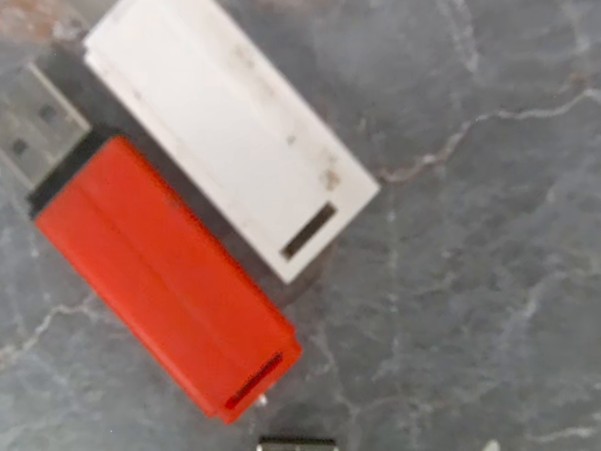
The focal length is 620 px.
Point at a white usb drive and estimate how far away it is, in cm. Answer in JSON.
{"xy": [171, 53], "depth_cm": 8.2}
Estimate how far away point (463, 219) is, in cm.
9.0
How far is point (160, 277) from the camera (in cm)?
8.5
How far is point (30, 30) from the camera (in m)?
0.09
